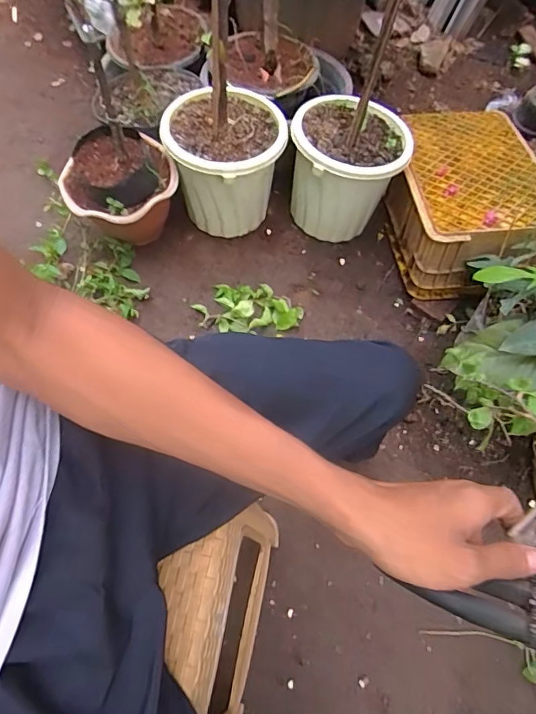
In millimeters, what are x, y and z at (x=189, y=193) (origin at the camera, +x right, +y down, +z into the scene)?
(-177, -369, 1020)

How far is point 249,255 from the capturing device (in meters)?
1.109

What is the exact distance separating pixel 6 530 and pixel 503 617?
27.8cm

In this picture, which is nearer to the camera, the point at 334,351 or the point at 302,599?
the point at 334,351

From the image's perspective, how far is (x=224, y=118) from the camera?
0.973m

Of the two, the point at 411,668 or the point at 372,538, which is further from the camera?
the point at 411,668

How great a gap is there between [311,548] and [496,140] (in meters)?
1.032

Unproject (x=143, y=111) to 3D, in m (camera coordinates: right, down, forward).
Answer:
(-0.295, -0.579, 1.062)

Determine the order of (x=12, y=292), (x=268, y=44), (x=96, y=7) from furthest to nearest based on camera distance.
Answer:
(x=268, y=44)
(x=96, y=7)
(x=12, y=292)

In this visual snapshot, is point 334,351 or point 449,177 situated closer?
point 334,351

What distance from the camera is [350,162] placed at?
3.122 feet

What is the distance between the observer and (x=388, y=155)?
0.987m

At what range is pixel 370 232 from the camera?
1206 millimetres

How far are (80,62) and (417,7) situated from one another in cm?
122.8

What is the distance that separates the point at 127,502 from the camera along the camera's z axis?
0.317 m

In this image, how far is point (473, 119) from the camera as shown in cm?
114.4

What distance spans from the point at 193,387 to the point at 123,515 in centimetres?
11.4

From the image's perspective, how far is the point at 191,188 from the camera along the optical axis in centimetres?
100.2

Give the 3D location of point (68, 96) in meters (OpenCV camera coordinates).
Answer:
(-0.615, -0.805, 1.390)

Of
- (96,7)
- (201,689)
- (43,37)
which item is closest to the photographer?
(201,689)

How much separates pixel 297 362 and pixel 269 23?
0.999 metres

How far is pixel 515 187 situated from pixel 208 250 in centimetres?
71.0

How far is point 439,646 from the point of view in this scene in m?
0.754
